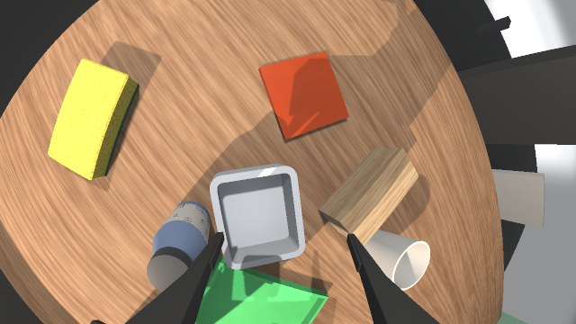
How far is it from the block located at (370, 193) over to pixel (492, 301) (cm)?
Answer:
~97.1 cm
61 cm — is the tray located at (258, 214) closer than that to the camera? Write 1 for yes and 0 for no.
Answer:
1
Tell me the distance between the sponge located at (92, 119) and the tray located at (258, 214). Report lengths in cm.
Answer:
My estimate is 21.1 cm.
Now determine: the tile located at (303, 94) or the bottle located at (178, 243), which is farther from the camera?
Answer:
The tile is further away.
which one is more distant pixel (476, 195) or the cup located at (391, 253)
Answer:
My answer is pixel (476, 195).
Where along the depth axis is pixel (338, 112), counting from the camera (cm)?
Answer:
26.9 cm or so.
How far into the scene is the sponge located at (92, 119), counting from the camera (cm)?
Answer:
It's about 16.5 cm away.
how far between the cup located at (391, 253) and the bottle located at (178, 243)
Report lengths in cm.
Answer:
About 22.1 cm apart.
